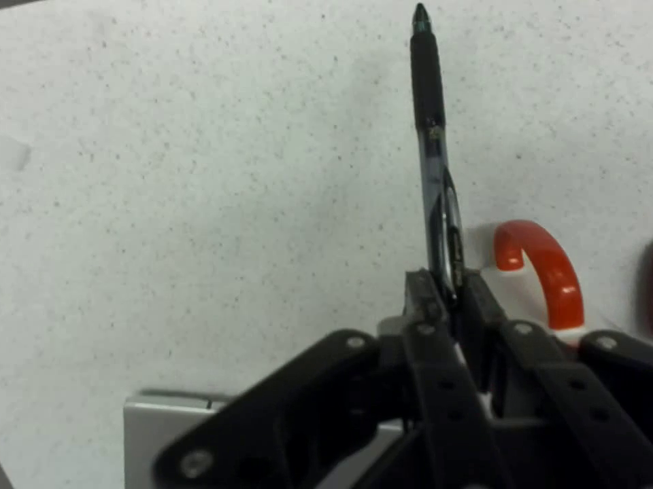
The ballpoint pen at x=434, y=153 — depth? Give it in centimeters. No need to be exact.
Roughly 17 centimeters from the viewpoint.
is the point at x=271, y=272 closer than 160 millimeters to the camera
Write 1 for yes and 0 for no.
0
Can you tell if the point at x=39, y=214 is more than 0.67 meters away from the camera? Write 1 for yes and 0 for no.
0
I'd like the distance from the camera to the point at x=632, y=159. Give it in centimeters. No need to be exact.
28 centimeters.
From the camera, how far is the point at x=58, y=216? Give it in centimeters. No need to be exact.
Approximately 29 centimeters.
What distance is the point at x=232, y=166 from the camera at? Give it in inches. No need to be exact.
Somewhere near 11 inches.
